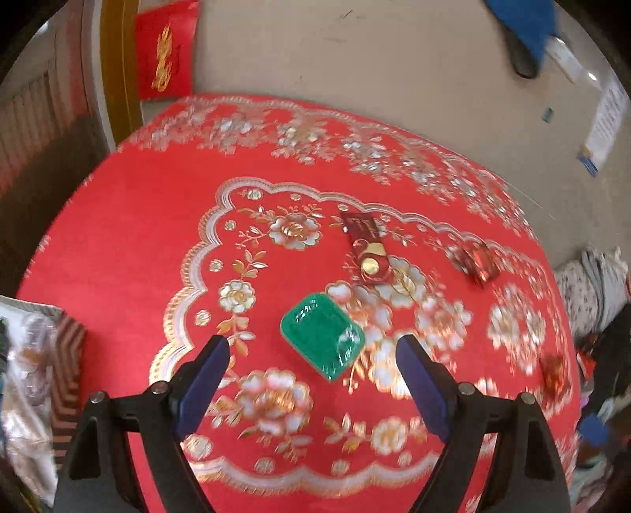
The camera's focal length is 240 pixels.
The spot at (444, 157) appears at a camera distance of 42cm.
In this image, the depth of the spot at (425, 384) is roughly 8cm.
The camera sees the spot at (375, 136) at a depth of 38cm.
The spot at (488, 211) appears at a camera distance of 35cm.
